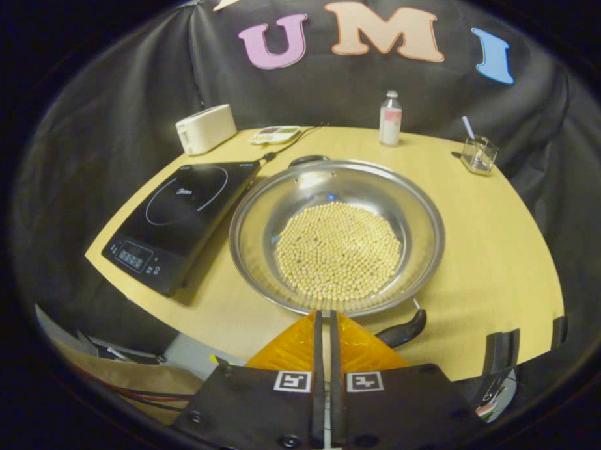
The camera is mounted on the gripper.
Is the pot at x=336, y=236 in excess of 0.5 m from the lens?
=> Nope
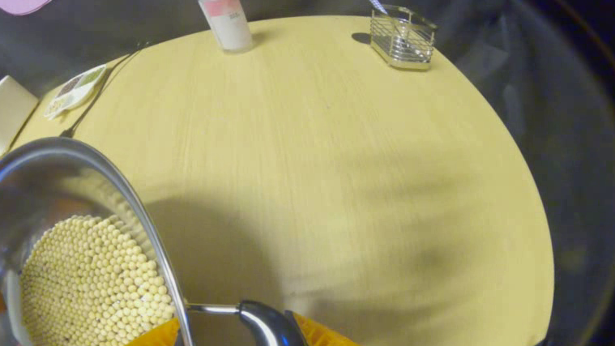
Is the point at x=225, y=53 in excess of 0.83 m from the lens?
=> Nope
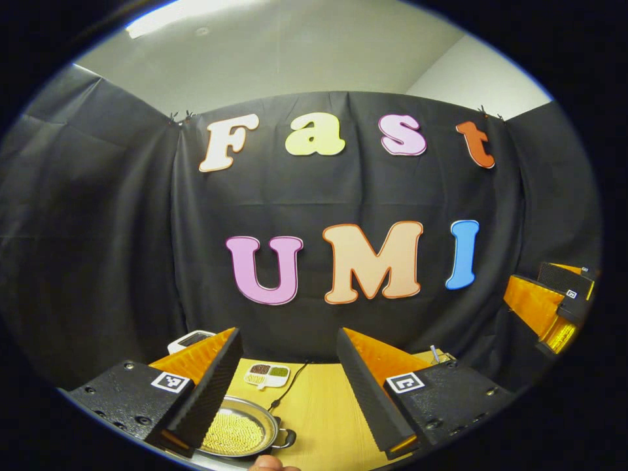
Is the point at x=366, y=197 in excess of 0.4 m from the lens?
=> Yep
